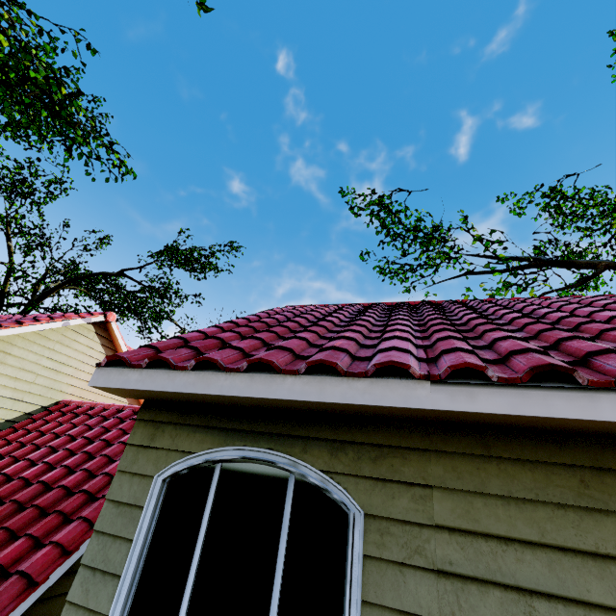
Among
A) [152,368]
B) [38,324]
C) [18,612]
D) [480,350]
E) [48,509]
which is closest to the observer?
[480,350]

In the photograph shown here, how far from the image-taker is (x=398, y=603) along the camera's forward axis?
2.05m

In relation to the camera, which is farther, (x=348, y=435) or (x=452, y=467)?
(x=348, y=435)

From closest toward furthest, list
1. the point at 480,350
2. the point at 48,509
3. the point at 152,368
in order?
the point at 480,350, the point at 152,368, the point at 48,509

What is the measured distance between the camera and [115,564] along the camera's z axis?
105 inches

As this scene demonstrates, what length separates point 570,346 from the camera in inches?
100

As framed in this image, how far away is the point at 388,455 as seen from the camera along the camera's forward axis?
251cm

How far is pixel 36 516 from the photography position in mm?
5043

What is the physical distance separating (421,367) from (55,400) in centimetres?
1088

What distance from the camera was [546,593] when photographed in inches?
74.3

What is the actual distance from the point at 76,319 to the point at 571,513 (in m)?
11.6

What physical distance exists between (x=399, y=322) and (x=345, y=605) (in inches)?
109

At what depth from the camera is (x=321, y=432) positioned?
274 cm

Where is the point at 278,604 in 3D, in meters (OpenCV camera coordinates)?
(-0.22, 2.19, 2.27)

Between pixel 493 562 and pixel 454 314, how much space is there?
349 centimetres

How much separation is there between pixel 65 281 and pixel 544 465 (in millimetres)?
25117

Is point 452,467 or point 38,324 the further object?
point 38,324

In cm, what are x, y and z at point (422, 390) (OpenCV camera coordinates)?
(83, 60, 223)

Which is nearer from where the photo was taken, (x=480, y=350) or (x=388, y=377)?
(x=388, y=377)

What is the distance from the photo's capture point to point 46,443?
713 cm

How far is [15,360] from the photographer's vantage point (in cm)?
818

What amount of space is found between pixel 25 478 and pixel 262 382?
656 centimetres

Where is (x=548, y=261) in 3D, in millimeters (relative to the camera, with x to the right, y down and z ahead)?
(10501, -2041, 13469)
